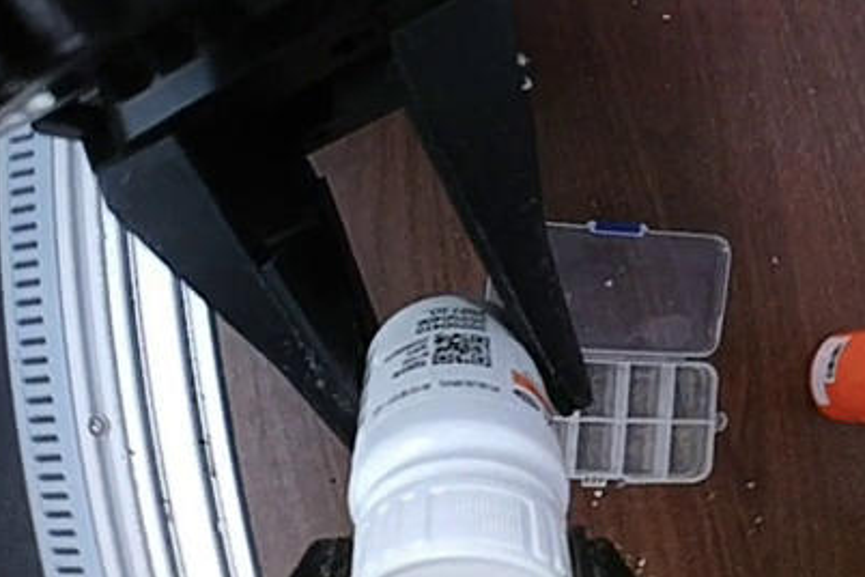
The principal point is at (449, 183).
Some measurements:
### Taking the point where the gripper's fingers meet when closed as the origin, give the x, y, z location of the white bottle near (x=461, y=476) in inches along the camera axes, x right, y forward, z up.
(0.0, -0.2, 0.7)

